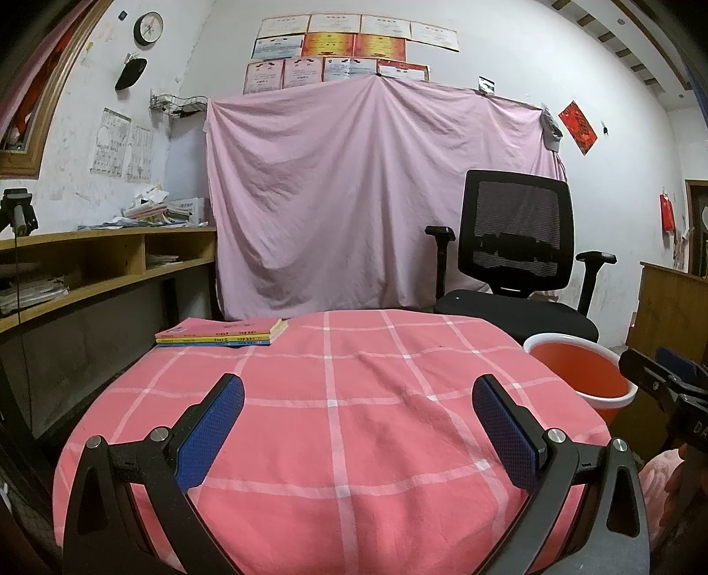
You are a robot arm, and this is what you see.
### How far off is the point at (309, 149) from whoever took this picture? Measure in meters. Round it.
1.08 meters

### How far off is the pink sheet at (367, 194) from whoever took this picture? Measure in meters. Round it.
1.14 meters

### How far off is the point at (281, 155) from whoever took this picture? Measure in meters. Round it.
1.07 meters

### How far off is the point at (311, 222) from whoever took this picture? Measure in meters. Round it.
1.15 meters

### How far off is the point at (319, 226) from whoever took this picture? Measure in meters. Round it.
1.16 meters

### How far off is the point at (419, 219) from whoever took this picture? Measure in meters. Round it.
1.17 meters

